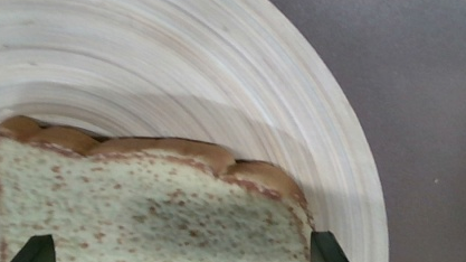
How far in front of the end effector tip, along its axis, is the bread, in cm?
1.9 cm
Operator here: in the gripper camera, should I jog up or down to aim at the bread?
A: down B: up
A
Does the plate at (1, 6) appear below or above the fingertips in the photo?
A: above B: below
A
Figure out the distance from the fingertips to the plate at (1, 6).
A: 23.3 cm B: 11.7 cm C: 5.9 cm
B
